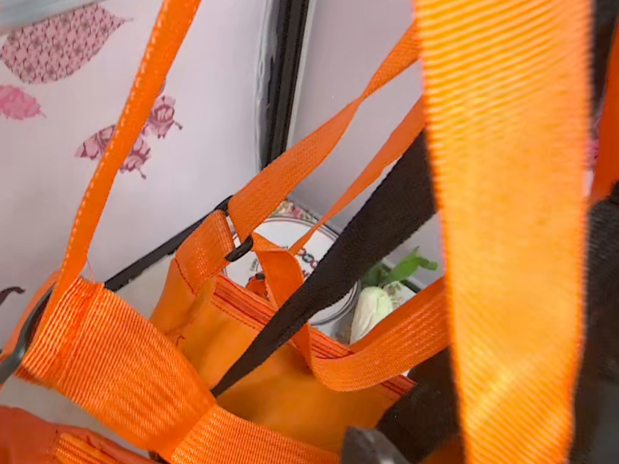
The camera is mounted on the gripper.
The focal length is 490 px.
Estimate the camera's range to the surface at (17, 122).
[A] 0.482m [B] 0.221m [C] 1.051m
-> [A] 0.482m
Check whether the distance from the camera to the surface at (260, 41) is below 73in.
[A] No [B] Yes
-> [B] Yes
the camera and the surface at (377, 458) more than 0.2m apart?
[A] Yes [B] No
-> [B] No
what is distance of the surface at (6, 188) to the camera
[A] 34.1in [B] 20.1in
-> [B] 20.1in
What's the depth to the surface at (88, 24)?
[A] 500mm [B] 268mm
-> [A] 500mm
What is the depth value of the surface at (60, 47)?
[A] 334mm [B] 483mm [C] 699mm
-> [B] 483mm
